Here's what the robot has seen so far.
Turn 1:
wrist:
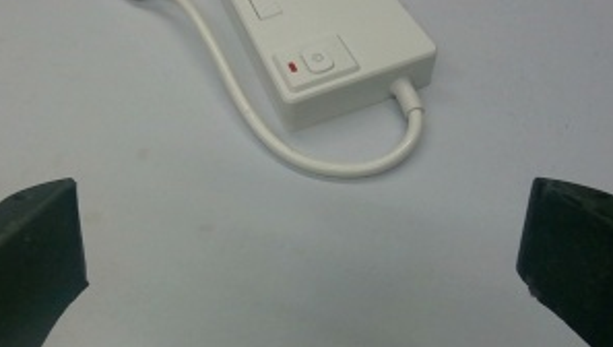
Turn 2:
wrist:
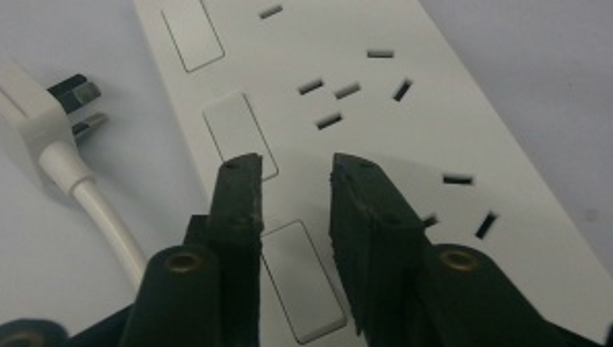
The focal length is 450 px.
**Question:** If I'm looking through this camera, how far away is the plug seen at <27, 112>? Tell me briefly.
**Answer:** About 12.9 cm.

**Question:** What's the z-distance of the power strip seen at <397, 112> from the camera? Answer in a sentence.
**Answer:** It's 13.2 cm away.

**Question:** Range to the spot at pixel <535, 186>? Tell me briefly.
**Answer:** 12.3 cm, roughly.

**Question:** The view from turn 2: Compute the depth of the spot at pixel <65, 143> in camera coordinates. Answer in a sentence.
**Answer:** It's roughly 13.9 cm from the lens.

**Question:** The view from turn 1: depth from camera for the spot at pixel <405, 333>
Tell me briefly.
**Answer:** 18.8 cm or so.

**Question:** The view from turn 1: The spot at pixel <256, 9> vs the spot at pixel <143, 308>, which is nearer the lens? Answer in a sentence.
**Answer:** That would be the spot at pixel <143, 308>.

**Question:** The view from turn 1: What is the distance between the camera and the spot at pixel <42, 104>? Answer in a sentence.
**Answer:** That's 25.3 cm.

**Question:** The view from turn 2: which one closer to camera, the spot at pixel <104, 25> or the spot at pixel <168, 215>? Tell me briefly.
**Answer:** The spot at pixel <168, 215>.

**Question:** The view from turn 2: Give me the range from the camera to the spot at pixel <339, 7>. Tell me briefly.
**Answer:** Close to 14.4 cm.

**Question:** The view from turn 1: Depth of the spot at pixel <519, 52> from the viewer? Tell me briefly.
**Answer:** Looks like 27.0 cm.

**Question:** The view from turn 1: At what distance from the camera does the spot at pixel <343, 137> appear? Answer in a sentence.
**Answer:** I'd say 23.8 cm.

